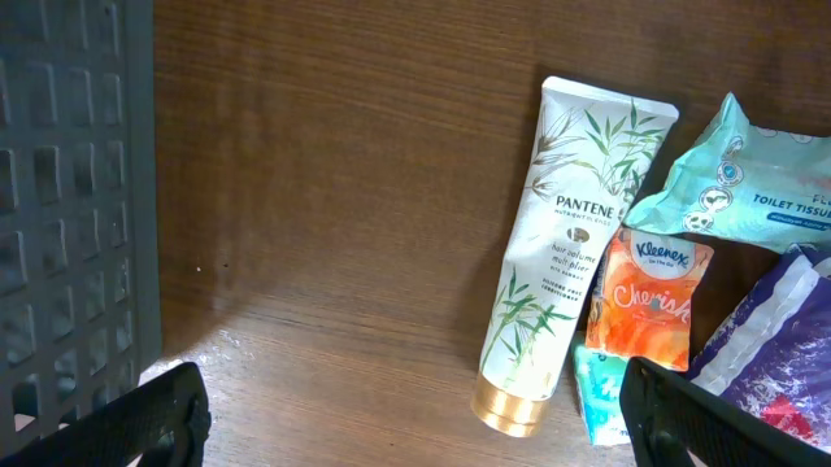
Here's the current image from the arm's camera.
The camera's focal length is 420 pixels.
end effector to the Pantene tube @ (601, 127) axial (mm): 166
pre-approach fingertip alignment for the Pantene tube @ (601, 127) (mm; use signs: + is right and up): [104, 23]
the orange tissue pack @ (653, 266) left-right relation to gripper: right
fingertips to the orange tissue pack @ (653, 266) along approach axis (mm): 137
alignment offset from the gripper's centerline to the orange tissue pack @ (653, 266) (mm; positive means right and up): [136, -50]
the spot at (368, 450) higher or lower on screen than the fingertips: lower
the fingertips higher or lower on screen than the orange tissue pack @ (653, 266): lower
